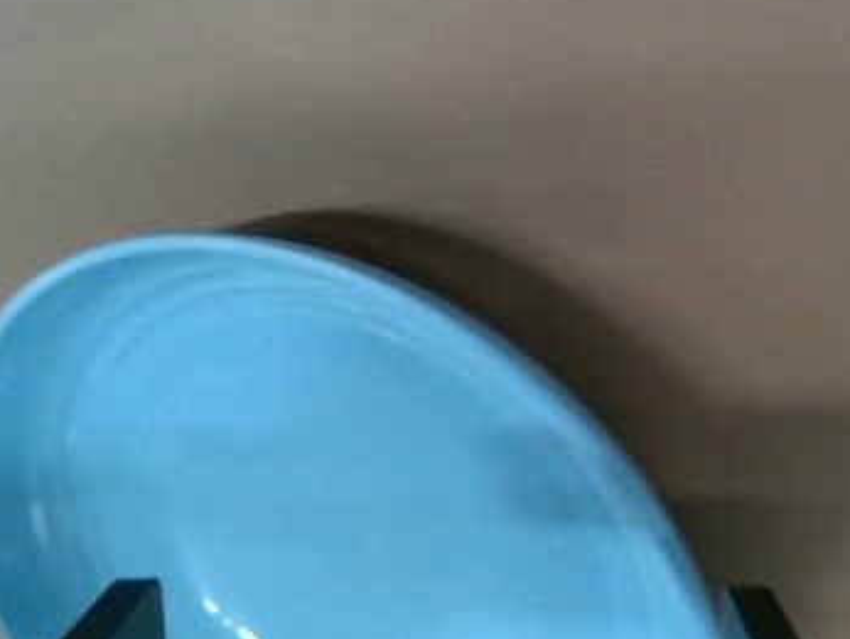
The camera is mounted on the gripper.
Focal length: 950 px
What translation of the gripper, in its own frame, lands the fingertips on the blue plate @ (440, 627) in inches? Round it. Number only. Positive means right and down and forward.
Answer: (0, 1, 2)
